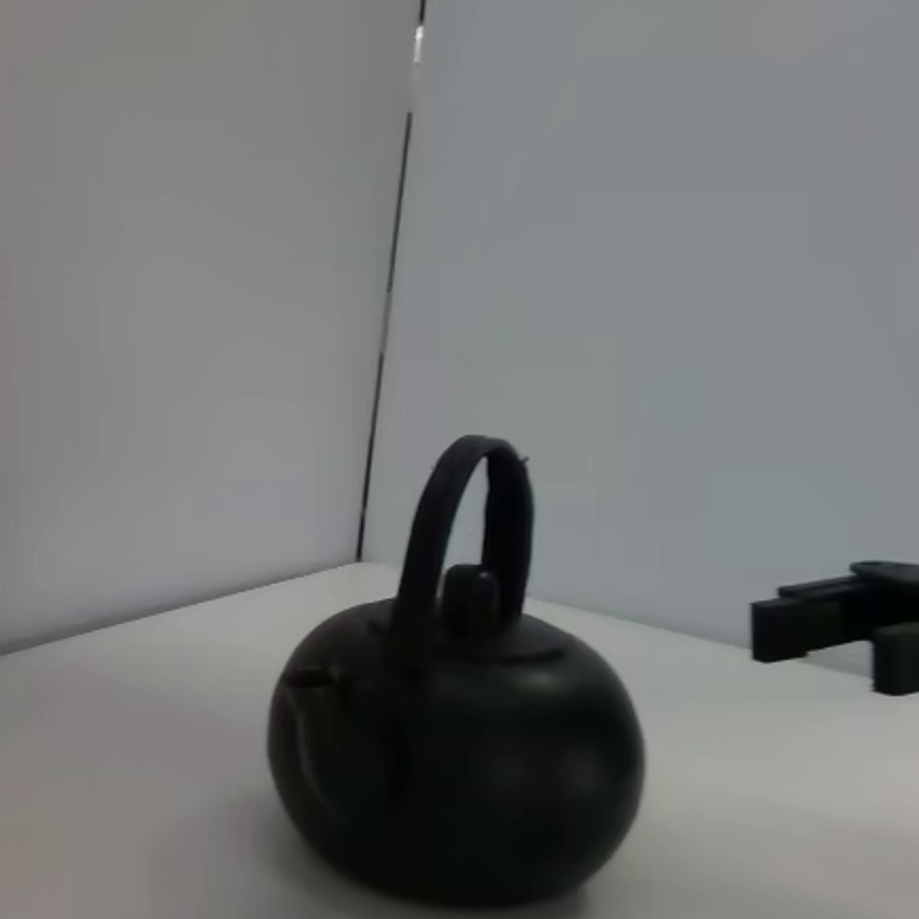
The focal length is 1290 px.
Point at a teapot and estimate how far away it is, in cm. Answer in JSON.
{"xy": [457, 765], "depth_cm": 41.5}
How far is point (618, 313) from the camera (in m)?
0.879
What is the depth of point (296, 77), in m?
0.812
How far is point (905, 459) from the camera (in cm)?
79.5
